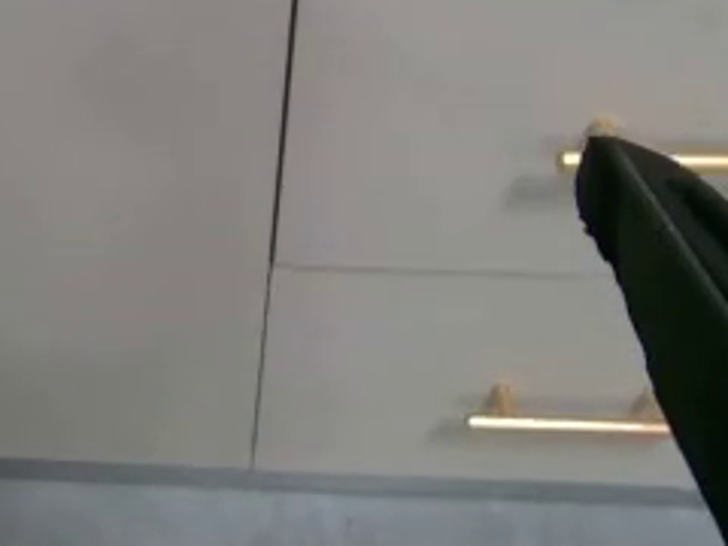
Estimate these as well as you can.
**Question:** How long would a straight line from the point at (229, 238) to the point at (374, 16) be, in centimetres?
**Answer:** About 15.2 centimetres, straight-line.

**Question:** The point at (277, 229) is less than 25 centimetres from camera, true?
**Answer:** no

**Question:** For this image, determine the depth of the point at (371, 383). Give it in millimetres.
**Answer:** Looks like 636 millimetres.

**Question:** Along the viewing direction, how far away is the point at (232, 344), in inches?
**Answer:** About 23.5 inches from the camera.

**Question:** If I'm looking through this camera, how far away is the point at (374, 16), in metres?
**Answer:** Roughly 0.432 metres from the viewpoint.

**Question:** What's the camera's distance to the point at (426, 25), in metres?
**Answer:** It's 0.438 metres away.

